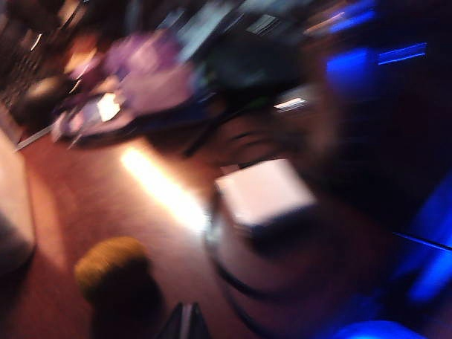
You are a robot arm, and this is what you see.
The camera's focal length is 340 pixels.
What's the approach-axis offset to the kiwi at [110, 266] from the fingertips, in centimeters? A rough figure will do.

16 cm from the fingertips.

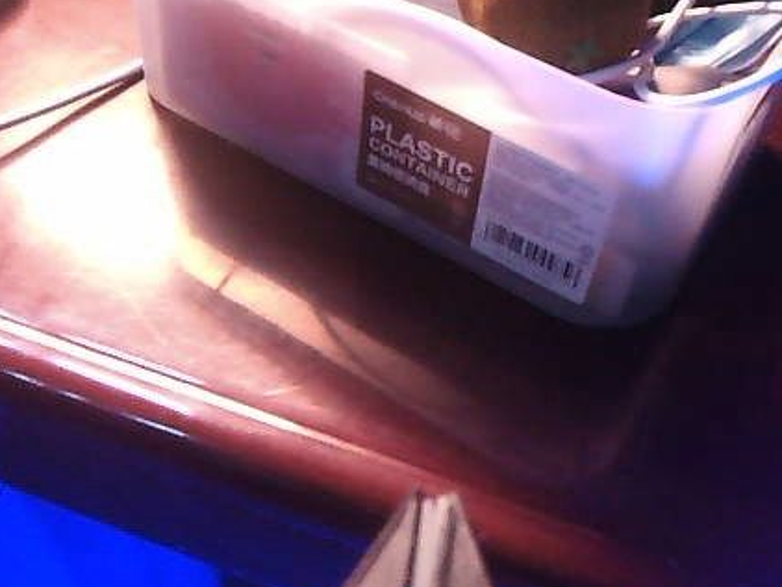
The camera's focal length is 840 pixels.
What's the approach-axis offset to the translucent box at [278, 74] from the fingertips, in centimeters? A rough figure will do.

19 cm from the fingertips.

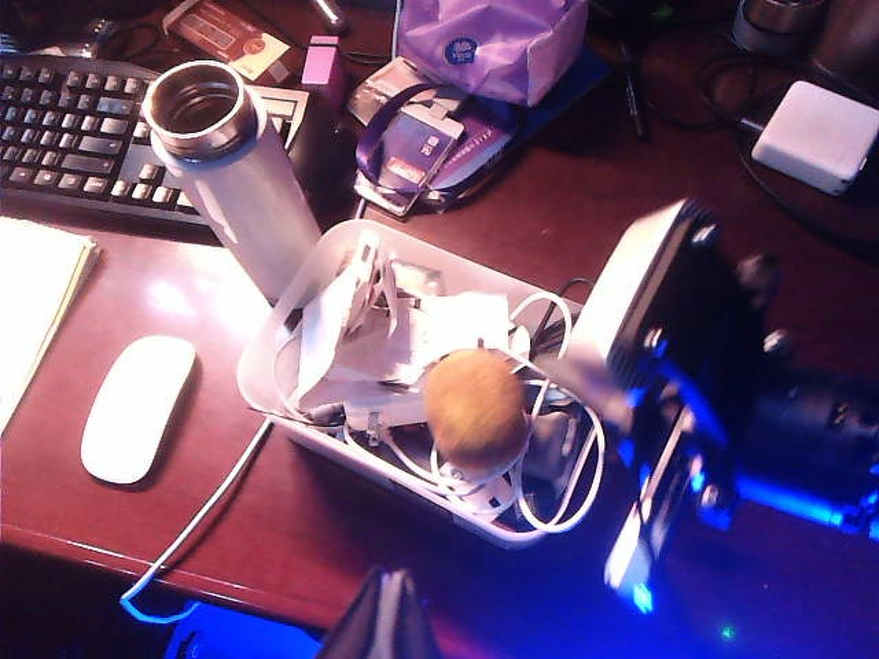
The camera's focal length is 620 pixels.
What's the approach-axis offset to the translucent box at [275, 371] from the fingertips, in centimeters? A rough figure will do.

29 cm from the fingertips.

